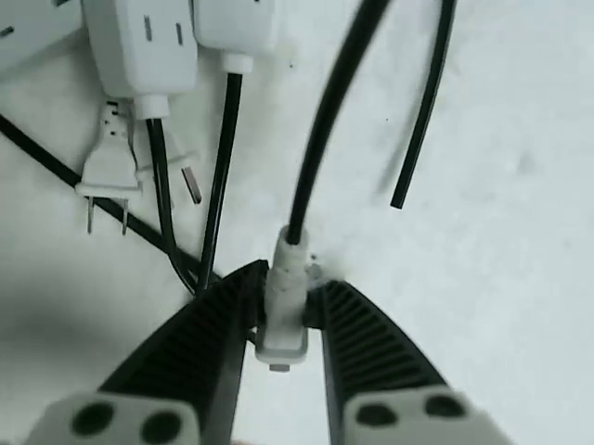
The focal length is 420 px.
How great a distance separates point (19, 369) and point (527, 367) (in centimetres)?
24.2

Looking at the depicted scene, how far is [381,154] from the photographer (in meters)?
0.17

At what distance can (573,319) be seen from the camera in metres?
0.20

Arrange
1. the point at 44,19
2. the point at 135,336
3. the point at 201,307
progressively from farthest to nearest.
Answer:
the point at 135,336
the point at 44,19
the point at 201,307

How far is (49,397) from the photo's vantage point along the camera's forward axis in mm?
203

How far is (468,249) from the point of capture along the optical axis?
0.613ft

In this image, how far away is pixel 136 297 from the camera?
0.620 ft

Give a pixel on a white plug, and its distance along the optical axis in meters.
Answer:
[283, 320], 0.122 meters

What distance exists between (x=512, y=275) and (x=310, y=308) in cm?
11.6

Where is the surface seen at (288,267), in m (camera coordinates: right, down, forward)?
(-0.001, 0.014, 0.118)

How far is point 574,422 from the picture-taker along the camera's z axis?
216mm

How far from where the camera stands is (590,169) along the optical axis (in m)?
0.18

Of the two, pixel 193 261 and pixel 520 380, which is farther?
pixel 520 380

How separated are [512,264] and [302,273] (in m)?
0.12

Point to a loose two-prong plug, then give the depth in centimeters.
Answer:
(107, 167), 15.9 centimeters

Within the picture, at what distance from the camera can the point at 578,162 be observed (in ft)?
0.58

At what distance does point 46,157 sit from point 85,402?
12.4cm

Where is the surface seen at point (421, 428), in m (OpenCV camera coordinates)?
(0.022, 0.035, 0.070)

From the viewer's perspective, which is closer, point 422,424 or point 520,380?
point 422,424
